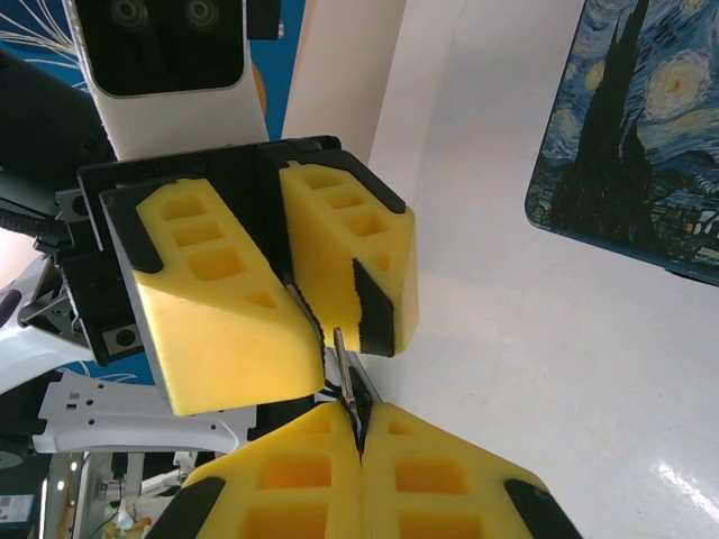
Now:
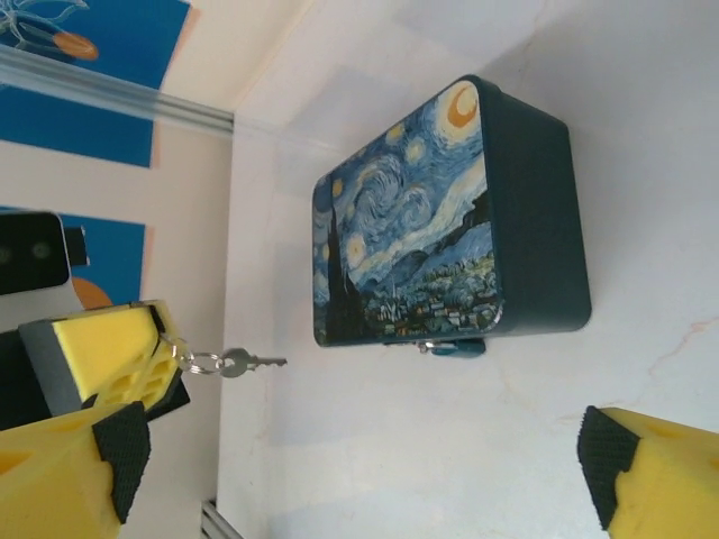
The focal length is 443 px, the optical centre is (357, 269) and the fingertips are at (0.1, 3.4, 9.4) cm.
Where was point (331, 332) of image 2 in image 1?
[561, 212]
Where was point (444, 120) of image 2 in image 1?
out of view
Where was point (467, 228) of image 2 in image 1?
out of view
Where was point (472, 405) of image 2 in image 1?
out of view
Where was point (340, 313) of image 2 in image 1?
[593, 190]
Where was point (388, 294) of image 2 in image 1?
out of view
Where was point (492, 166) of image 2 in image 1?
out of view
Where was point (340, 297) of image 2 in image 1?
[602, 163]
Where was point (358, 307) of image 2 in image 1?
[642, 193]
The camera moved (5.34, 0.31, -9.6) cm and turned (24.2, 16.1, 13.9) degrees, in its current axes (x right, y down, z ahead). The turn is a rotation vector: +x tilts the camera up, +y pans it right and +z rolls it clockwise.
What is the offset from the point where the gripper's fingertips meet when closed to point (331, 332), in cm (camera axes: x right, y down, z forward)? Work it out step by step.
In image 1: (561, 212)
Lens distortion: small
With the camera's turn undone = (561, 212) rotated by (-24.2, -16.1, -13.9) degrees = (430, 369)
Shift in x = 430 - 331 = 99 px
Pixels from centre = 430 - 357 = 73 px
Depth = (focal length · move right - pixels from centre · move ahead) / shift = (443 · 5.34 - 73 · (-9.6)) / 99 = (2365.62 - (-700.8)) / 99 = 3066.42 / 99 = 31.0 cm
Right of the camera = (x - centre x) · depth / focal length = (331 - 357) · 31.0 / 443 = -1.8 cm
Down from the camera = (y - centre y) · depth / focal length = (332 - 269) · 31.0 / 443 = 4.4 cm
Offset = (right, down, depth) - fingertips = (-1.8, 4.4, 31.0) - (0.1, 3.4, 9.4) = (-1.9, 1.0, 21.6) cm
Would closing now pinch that exact spot? no
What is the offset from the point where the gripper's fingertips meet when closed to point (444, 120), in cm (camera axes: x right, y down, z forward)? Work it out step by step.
In image 1: out of view, so can't triangulate
Depth by eye ≈ 22.7 cm
Right of the camera = (x - centre x) · depth / focal length = (444 - 357) · 22.7 / 443 = 4.5 cm
Down from the camera = (y - centre y) · depth / focal length = (120 - 269) · 22.7 / 443 = -7.6 cm
Offset = (right, down, depth) - fingertips = (4.5, -7.6, 22.7) - (0.1, 3.4, 9.4) = (4.4, -11.0, 13.3) cm
Would closing now pinch that exact spot? no
